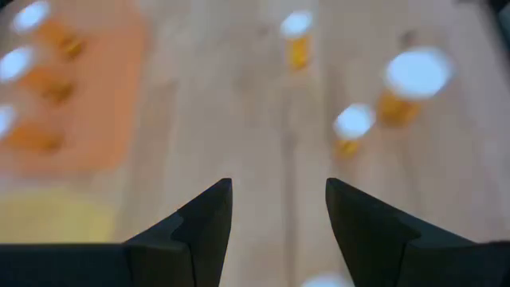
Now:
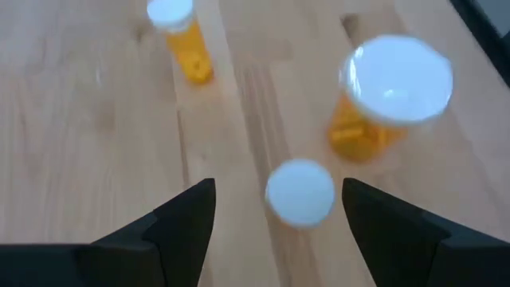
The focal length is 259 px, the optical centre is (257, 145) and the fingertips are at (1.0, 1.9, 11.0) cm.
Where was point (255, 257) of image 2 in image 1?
[318, 166]
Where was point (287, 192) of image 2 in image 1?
[344, 123]
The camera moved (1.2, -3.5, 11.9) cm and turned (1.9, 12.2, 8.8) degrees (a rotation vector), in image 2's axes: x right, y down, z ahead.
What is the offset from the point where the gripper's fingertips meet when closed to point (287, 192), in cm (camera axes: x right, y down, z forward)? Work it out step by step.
In image 1: (344, 123)
Lens distortion: small
With the camera's turn undone = (344, 123) rotated by (-1.9, -12.2, -8.8) degrees = (282, 124)
Disparity in y = 124 − 192 = -68 px
Pixels from centre = 124 − 145 = -21 px
Depth = (focal length × move down − pixels from centre × move ahead) / disparity = (259 × (-3.5) − (-21) × 11.9) / (-68) = (-906.5 − (-249.9)) / (-68) = -656.6 / (-68) = 9.7 cm
Right of the camera = (x − centre x) × depth / focal length = (287 − 257) × 9.7 / 259 = 1.1 cm
Down from the camera = (y − centre y) × depth / focal length = (192 − 145) × 9.7 / 259 = 1.8 cm
From the fingertips = (right, down, depth) − fingertips = (1.1, 1.8, 9.7) − (1.0, 1.9, 11.0) = (0.1, -0.1, -1.3) cm
Would closing now pinch that exact spot? yes
